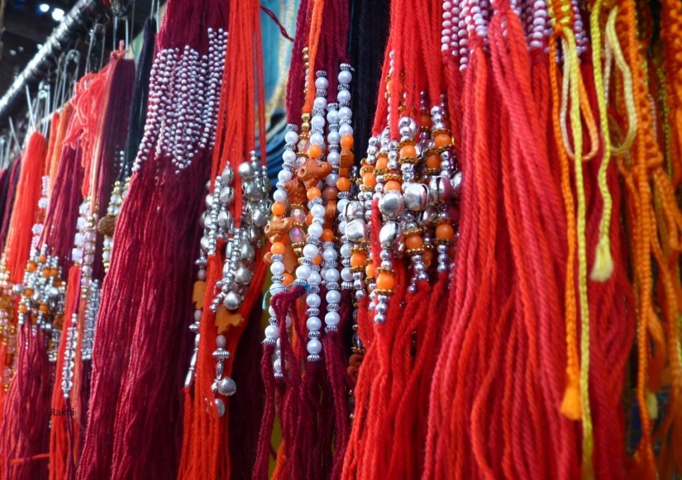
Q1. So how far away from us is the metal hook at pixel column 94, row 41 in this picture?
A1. Roughly 1.053 metres.

